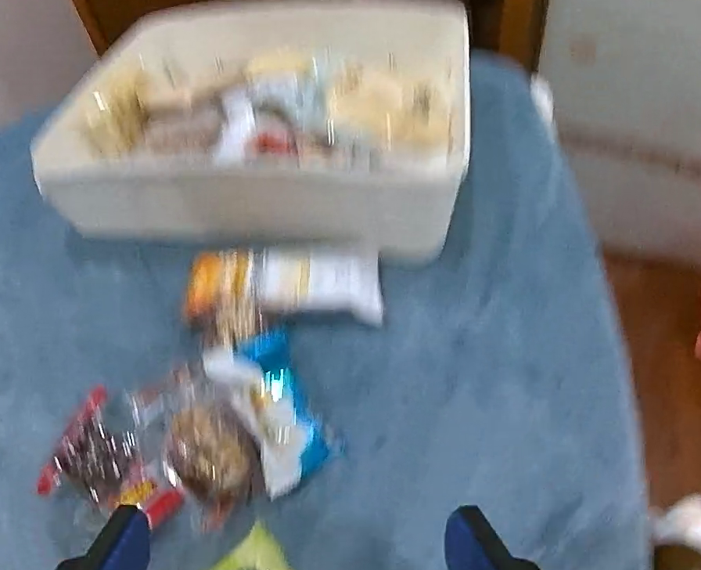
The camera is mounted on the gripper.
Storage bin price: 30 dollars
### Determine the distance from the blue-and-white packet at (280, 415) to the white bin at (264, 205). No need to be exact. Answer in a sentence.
The vector from the blue-and-white packet at (280, 415) to the white bin at (264, 205) has a length of 13 centimetres.

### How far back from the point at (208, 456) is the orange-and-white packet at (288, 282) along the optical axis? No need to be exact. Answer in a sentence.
The difference in camera distance, the orange-and-white packet at (288, 282) minus the point at (208, 456), is 6 centimetres.

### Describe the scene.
A pale open bin full of assorted items sits on a blue surface, with several small packets lying in front of it. Two dark gripper tips show at the bottom edge, and the picture is blurry.

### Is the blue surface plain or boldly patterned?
It looks mostly plain, with slight uneven shading.

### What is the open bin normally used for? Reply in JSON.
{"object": "open bin", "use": "holding and storing items"}

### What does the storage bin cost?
30 dollars

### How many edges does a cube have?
12 edges

